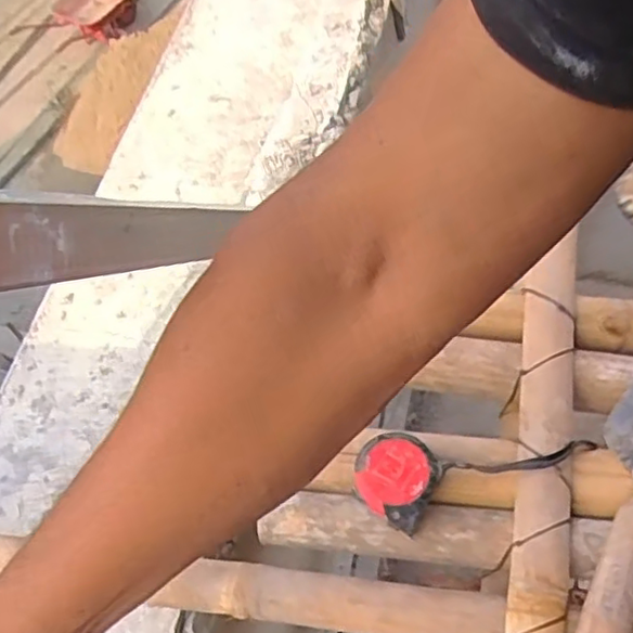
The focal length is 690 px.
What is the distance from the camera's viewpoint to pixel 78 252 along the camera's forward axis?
10.82 inches

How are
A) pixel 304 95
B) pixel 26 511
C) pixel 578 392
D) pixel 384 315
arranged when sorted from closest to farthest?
pixel 384 315, pixel 578 392, pixel 304 95, pixel 26 511

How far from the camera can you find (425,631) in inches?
19.85

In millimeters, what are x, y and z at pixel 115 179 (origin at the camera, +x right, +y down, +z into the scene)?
(-476, -323, 1675)

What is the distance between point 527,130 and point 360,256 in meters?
0.09

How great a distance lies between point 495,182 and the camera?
8.94 inches

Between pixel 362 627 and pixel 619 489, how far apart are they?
0.23 meters

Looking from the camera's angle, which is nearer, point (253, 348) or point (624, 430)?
point (253, 348)

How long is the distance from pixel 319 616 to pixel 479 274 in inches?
13.94

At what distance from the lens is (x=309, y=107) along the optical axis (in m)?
0.96

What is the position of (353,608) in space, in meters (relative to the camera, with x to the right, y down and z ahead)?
(0.028, 0.221, 0.507)

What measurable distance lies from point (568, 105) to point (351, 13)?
983 mm

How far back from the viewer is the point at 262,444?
0.30 m

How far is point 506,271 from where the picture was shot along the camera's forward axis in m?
0.27

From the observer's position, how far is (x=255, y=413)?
293mm

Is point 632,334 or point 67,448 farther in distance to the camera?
point 67,448

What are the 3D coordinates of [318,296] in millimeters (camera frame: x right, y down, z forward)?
(1, -8, 287)

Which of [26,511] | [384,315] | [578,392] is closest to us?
[384,315]

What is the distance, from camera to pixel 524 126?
0.706 feet

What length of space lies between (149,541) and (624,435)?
402 millimetres

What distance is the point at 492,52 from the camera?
0.21m

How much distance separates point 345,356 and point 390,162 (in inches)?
3.29

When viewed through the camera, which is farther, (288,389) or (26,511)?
(26,511)
